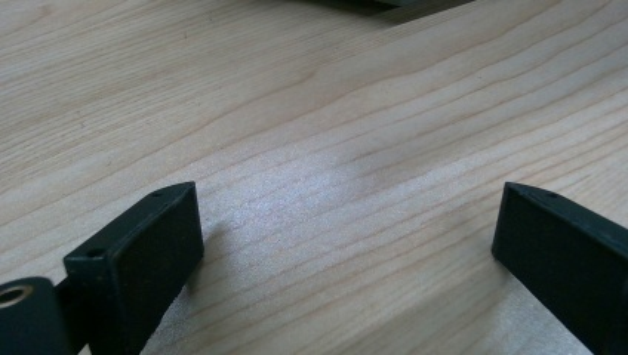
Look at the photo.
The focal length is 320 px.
### the depth at the spot at pixel [181, 160] in m?
Close to 0.145m.

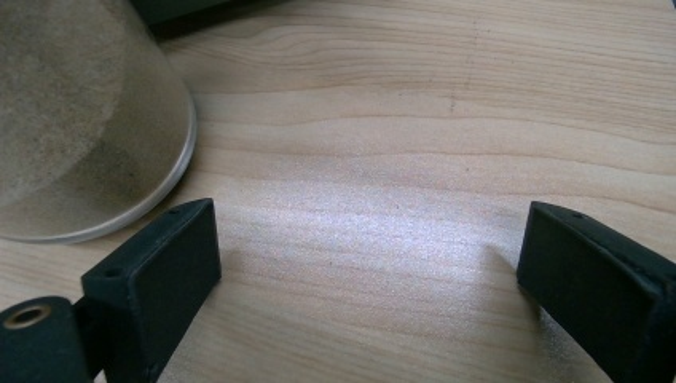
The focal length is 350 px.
### the depth at the spot at pixel [485, 201] in m?
Close to 0.133m.

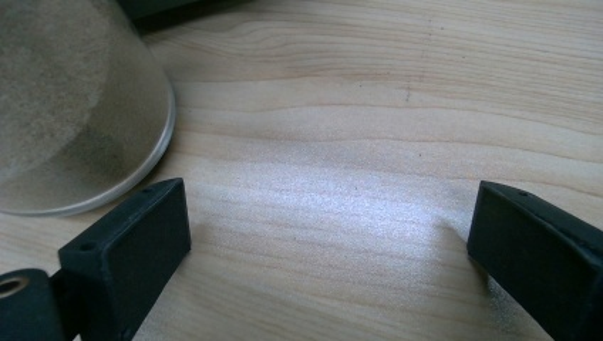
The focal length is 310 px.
### the depth at the spot at pixel [465, 273] in m?
Close to 0.115m.

